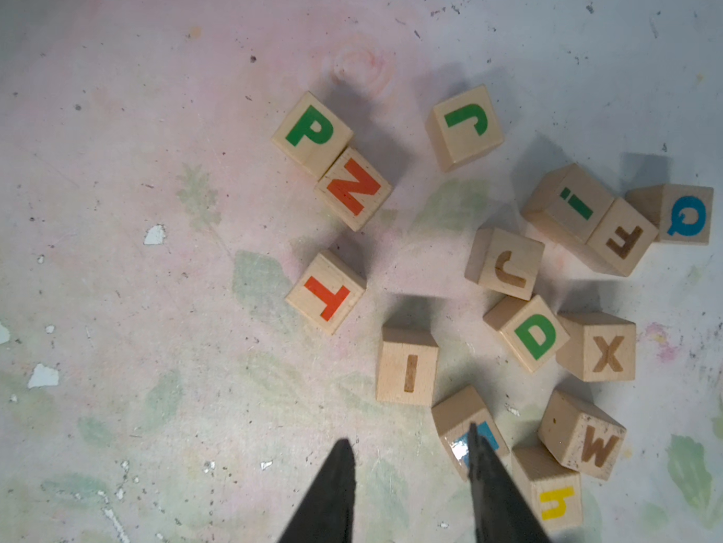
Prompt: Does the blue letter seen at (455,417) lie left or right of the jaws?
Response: Right, judging by the image.

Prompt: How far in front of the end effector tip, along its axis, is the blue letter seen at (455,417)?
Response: Approximately 71 mm.

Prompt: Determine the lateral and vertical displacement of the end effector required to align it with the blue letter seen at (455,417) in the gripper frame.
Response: Go 29 mm right and 75 mm down.

